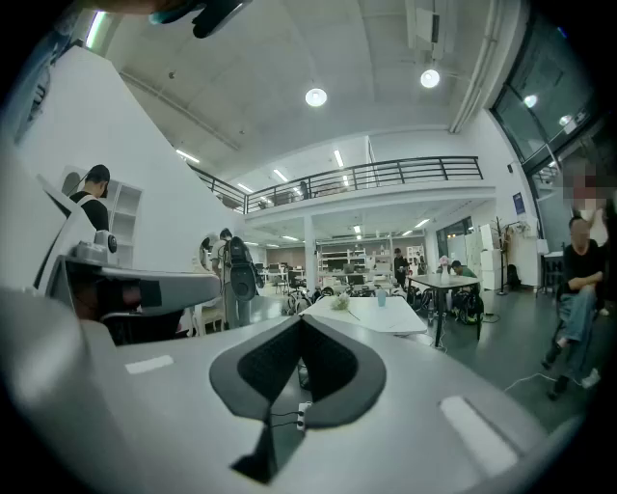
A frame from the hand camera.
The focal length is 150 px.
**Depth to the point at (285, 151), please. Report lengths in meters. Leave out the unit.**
4.54

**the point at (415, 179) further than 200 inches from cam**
no

